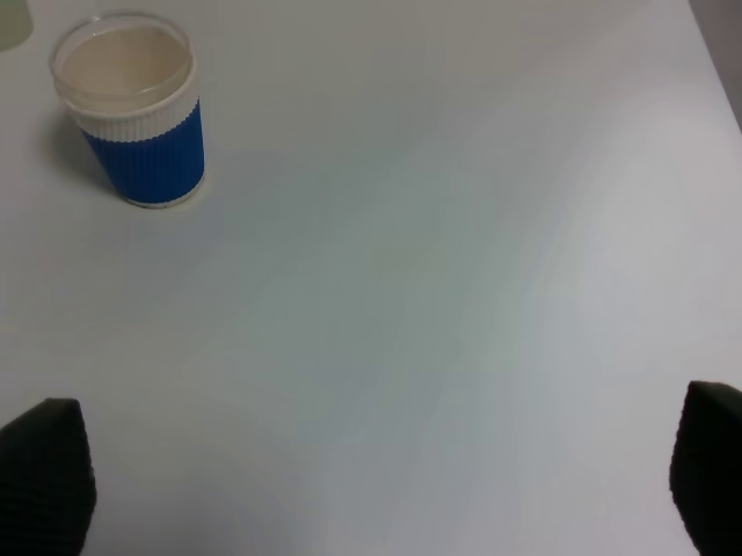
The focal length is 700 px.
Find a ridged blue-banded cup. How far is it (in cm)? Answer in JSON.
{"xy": [122, 64], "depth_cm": 39.1}
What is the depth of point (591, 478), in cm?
34.5
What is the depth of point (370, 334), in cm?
39.0
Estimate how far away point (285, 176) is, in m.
0.459
